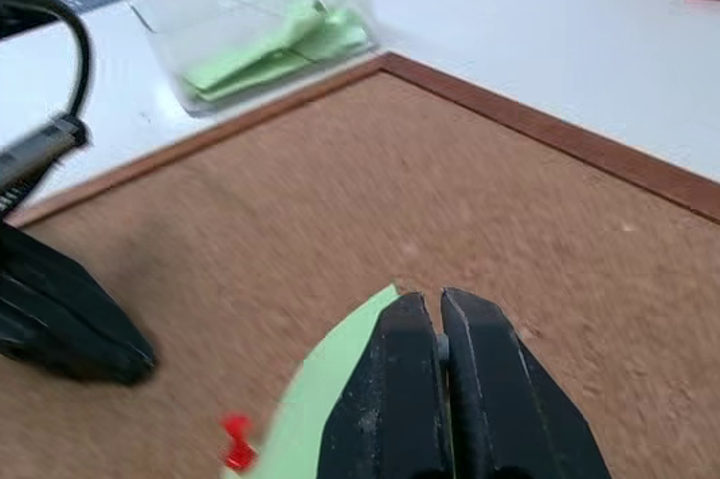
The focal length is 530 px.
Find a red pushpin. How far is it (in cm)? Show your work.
Location: (242, 454)
Opposite edges: (237, 414), (241, 471)
Apparent size = √((241 − 237)² + (471 − 414)²) = 57 px
Real size ≈ 1.5 cm
Distance from the camera = focal length × real size ÷ apparent size = 530 × 1.5 ÷ 57 = 13.9 cm
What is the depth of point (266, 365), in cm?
16.1
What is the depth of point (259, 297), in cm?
18.4
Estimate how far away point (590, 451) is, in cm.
6.3
